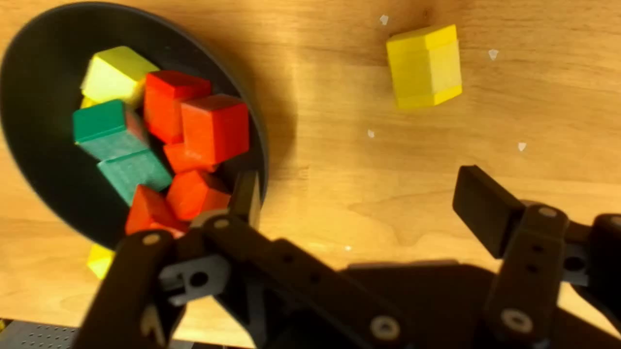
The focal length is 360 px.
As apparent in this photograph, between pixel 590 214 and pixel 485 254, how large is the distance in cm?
7.5

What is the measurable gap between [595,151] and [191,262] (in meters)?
0.260

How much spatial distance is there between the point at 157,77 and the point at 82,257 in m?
0.234

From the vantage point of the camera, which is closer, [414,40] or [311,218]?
[414,40]

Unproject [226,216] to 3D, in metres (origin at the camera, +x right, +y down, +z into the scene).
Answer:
(-0.026, 0.013, 0.111)

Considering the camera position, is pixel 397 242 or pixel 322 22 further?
pixel 397 242

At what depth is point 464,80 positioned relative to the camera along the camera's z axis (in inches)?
9.11

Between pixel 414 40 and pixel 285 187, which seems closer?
pixel 414 40

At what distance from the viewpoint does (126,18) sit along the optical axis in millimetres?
218

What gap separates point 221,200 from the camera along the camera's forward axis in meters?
0.258

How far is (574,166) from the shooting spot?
240 millimetres

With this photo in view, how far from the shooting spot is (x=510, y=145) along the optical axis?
0.242m

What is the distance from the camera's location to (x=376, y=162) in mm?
264

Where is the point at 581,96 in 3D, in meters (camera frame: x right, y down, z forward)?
(0.168, -0.050, 0.223)

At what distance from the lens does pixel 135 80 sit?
23.1 centimetres

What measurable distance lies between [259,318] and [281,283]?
0.077 ft

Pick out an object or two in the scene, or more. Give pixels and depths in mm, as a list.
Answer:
- yellow block (116, 73): 229 mm
- green block (128, 172): 251 mm
- red block (216, 129): 223 mm

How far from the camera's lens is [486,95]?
232mm
